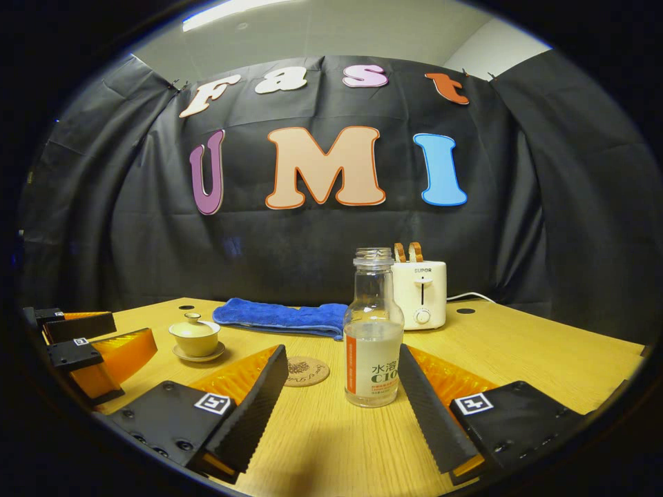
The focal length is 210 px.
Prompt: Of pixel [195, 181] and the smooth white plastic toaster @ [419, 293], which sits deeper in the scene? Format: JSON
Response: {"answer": "pixel [195, 181]"}

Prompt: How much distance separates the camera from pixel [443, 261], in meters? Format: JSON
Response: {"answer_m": 0.612}

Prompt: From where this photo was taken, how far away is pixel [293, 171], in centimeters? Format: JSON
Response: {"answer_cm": 60.7}

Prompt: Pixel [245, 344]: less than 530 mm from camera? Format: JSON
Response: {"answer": true}

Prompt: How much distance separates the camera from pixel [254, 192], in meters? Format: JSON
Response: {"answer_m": 0.622}

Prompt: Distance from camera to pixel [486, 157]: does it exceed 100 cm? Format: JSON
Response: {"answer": false}

